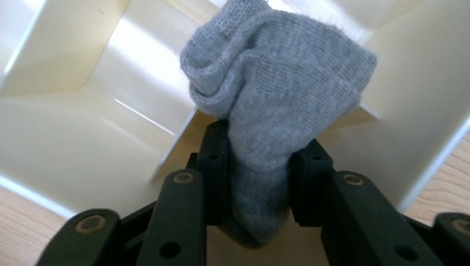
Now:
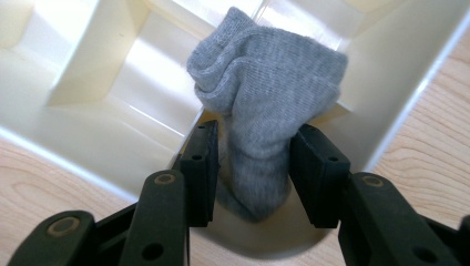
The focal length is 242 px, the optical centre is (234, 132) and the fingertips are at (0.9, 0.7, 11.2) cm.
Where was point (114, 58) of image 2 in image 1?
[93, 39]
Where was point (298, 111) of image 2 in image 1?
[317, 122]
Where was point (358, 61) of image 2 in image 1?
[385, 56]
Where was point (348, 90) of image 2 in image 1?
[373, 93]
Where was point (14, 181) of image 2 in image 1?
out of view
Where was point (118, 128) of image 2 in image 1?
[95, 125]
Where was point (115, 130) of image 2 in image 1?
[92, 128]
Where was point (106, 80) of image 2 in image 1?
[84, 66]
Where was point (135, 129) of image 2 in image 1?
[118, 126]
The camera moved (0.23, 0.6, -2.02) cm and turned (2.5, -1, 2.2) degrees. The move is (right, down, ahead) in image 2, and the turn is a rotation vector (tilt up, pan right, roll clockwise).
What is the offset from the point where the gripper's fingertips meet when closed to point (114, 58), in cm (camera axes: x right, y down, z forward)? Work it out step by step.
In image 1: (93, 39)
Lens distortion: small
Corrected for the turn = (93, 39) rotated by (-2.5, 1, -2.2) degrees = (97, 57)
Parallax in x = 97 - 114 = -17 px
Pixels from centre = 97 - 234 = -137 px
Depth = (focal length * move right - pixels from centre * move ahead) / parallax = (242 * 0.23 - (-137) * (-2.02)) / (-17) = (55.66 - 276.74) / (-17) = -221.08 / (-17) = 13.0 cm
Right of the camera = (x - centre x) * depth / focal length = (114 - 234) * 13.0 / 242 = -6.4 cm
Down from the camera = (y - centre y) * depth / focal length = (58 - 132) * 13.0 / 242 = -4.0 cm
Offset = (right, down, depth) - fingertips = (-6.4, -4.0, 13.0) - (0.9, 0.7, 11.2) = (-7.3, -4.7, 1.8) cm
Would the fingertips close on that exact spot? no
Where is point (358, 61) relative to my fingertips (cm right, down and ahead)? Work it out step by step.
In image 1: (385, 56)
Lens distortion: small
Corrected for the turn = (385, 56) rotated by (-2.5, 1, -2.2) degrees = (386, 61)
Parallax in x = 386 - 358 = 28 px
Pixels from centre = 386 - 234 = 152 px
Depth = (focal length * move right - pixels from centre * move ahead) / parallax = (242 * 0.23 - 152 * (-2.02)) / 28 = (55.66 - (-307.04)) / 28 = 362.7 / 28 = 13.0 cm
Right of the camera = (x - centre x) * depth / focal length = (358 - 234) * 13.0 / 242 = 6.7 cm
Down from the camera = (y - centre y) * depth / focal length = (61 - 132) * 13.0 / 242 = -3.8 cm
Offset = (right, down, depth) - fingertips = (6.7, -3.8, 13.0) - (0.9, 0.7, 11.2) = (5.8, -4.5, 1.8) cm
Would the fingertips close on that exact spot? no
